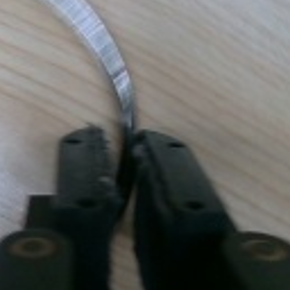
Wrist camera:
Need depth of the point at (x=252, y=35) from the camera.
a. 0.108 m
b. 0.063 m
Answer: a. 0.108 m
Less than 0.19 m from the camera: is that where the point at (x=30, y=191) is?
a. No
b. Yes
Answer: b. Yes
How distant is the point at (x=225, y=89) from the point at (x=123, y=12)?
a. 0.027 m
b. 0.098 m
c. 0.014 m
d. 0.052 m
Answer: a. 0.027 m
